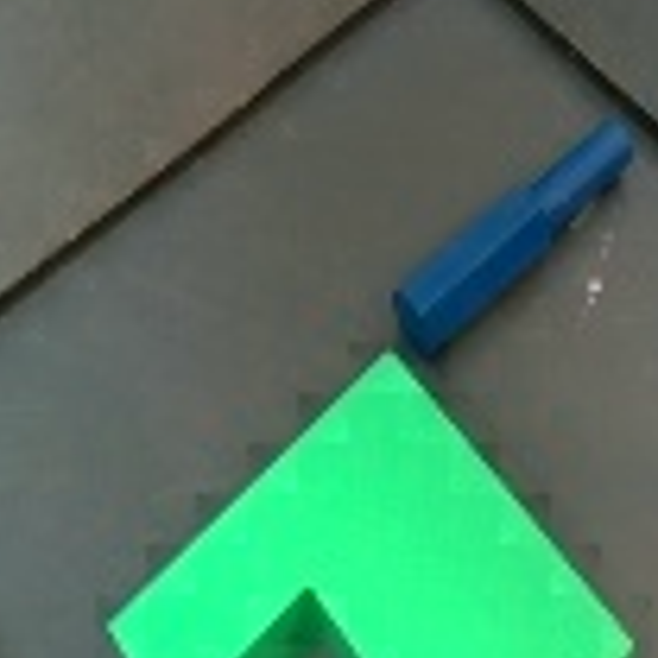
How far does the surface at [629, 91] sit from the surface at [281, 275], in cm? No need to be exact. Number only.
Answer:
15
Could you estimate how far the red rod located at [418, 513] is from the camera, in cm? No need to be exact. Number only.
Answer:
No red rod visible
Give a pixel on a blue rod, and its distance along the optical axis in cm.
Answer:
[515, 243], 34cm
Work out how far the surface at [287, 211] is from the camera's viewpoint. (in cm) No need to be exact. Number only.
Answer:
38
